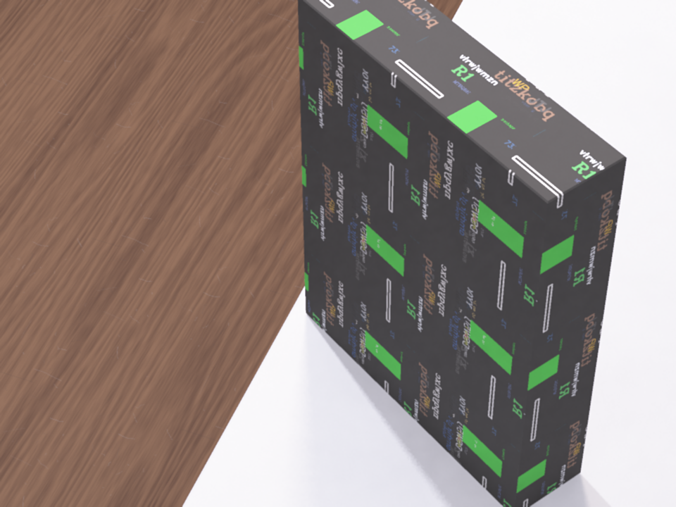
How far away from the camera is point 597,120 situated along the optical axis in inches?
53.73

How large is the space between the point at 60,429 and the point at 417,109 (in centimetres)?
139.9

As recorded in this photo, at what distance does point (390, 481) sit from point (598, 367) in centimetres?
16.1

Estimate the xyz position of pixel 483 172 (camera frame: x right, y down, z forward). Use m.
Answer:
(0.075, -0.041, 0.970)

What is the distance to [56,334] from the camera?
2.416m

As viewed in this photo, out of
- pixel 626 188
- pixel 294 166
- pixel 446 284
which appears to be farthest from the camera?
pixel 294 166

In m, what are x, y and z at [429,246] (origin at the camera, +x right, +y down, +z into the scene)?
(0.051, -0.004, 1.055)

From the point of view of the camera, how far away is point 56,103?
8.924 feet

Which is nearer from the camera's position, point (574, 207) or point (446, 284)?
point (574, 207)

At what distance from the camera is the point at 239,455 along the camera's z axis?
1157 mm

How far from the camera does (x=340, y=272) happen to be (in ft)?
3.820

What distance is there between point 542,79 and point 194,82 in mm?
1407

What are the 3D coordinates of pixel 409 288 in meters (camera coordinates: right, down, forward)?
(0.042, 0.020, 1.098)

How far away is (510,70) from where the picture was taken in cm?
100.1

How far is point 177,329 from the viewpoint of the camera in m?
2.421

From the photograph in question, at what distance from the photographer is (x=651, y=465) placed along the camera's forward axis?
3.775ft

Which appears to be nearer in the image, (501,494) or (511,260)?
(511,260)

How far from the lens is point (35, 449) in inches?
90.10

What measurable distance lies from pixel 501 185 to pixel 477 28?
1.628 ft

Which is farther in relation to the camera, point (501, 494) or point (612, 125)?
point (612, 125)

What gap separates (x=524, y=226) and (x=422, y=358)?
187mm

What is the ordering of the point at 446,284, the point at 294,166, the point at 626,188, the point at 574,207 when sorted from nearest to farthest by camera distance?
1. the point at 574,207
2. the point at 446,284
3. the point at 626,188
4. the point at 294,166
